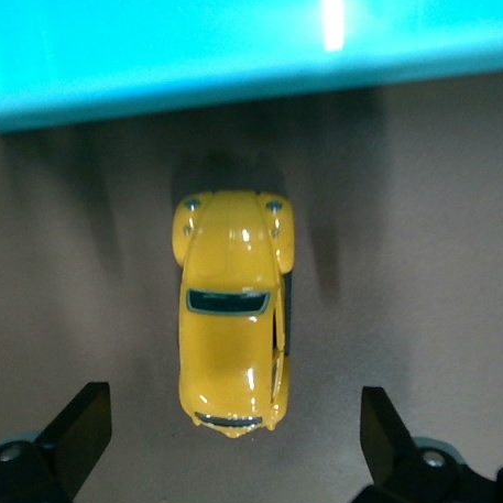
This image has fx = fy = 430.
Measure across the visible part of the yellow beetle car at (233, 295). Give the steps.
Physical span ≈ 10.2 cm
Edges: (233, 190), (233, 437)
Span in pixels = 437 − 190 = 247 px
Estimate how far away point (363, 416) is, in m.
0.15
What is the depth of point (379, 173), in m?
0.17
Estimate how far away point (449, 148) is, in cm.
17.0
